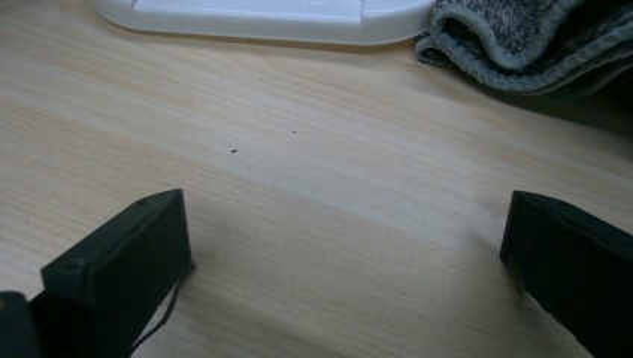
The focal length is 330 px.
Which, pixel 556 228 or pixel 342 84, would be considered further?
pixel 342 84

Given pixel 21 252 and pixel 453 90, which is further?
pixel 453 90

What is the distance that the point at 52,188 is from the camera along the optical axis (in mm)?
109

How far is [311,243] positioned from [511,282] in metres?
0.06

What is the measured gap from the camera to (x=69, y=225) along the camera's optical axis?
0.10 meters

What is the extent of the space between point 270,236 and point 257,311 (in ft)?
0.07

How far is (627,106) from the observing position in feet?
0.40

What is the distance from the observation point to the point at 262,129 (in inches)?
4.69

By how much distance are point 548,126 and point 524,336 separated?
2.98 inches

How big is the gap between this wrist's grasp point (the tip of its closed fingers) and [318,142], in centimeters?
2.1

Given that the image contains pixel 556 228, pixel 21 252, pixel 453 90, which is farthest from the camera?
pixel 453 90

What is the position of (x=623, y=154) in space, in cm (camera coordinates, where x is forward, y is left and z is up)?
(11.3, -10.8, 0.9)

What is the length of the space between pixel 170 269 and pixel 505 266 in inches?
3.65

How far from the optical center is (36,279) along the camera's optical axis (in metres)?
0.10

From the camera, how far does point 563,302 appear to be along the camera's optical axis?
6.8 cm

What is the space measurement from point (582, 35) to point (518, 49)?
0.79 inches

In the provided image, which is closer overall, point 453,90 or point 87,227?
point 87,227

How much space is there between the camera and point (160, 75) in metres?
0.13

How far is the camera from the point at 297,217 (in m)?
0.10

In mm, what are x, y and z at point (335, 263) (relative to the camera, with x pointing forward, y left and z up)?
(97, -6, -25)

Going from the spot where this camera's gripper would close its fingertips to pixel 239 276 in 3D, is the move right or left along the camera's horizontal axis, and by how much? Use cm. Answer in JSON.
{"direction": "left", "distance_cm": 3.1}

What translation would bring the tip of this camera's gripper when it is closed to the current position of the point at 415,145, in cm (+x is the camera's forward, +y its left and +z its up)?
(0.3, -2.7, 1.8)

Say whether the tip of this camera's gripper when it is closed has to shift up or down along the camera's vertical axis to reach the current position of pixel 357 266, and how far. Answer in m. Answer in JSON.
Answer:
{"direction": "down", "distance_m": 0.019}

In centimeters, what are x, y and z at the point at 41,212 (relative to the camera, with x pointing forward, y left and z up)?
(10.5, 8.9, -1.1)

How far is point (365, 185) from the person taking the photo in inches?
4.27

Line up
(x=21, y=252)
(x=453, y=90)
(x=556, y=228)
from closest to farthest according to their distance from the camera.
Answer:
(x=556, y=228) < (x=21, y=252) < (x=453, y=90)

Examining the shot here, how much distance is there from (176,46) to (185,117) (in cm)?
3.9
